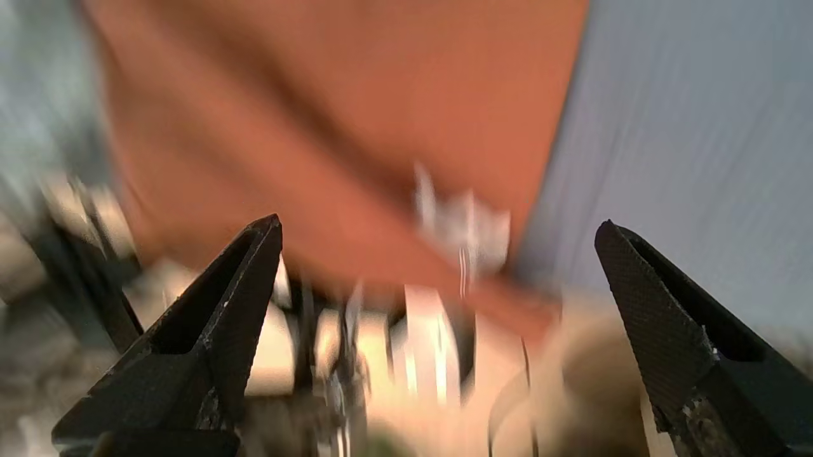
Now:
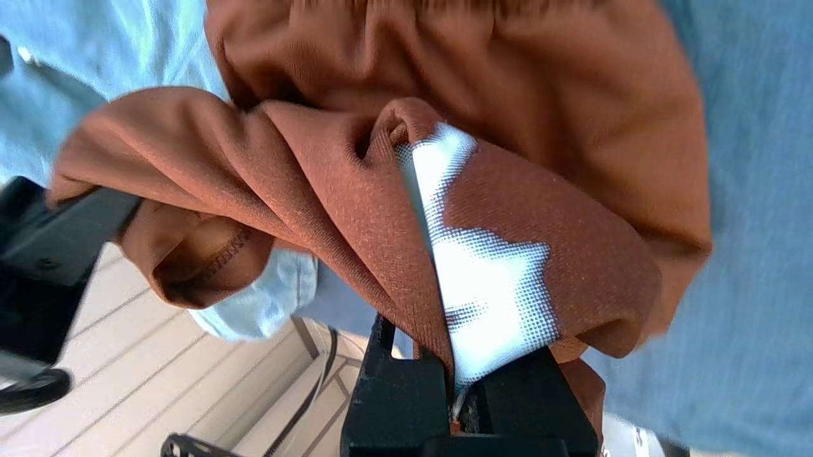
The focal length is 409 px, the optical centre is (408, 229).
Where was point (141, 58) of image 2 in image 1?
out of view
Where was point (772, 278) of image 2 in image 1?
[598, 90]
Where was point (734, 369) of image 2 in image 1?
[555, 196]
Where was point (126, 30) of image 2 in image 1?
out of view
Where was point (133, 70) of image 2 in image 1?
out of view
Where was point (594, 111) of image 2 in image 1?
out of view
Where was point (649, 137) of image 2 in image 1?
out of view
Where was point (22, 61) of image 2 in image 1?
out of view
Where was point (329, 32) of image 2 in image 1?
out of view
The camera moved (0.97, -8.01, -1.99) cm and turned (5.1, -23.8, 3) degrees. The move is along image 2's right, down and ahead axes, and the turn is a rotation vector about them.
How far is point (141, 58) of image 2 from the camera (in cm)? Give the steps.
In image 1: out of view, so can't triangulate
Depth by eye ≈ 29.6 cm
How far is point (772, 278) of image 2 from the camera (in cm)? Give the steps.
In image 1: (598, 90)
Lens distortion: small
With the camera's turn undone = (598, 90) rotated by (-5.1, 23.8, -3) degrees = (850, 70)
Parallax in y = 70 - 278 = -208 px
Pixels from centre = 70 - 229 = -159 px
Depth = (focal length · move down - pixels from centre · move ahead) / parallax = (409 · (-8.01) - (-159) · (-1.99)) / (-208) = (-3276.09 - 316.41) / (-208) = -3592.5 / (-208) = 17.3 cm
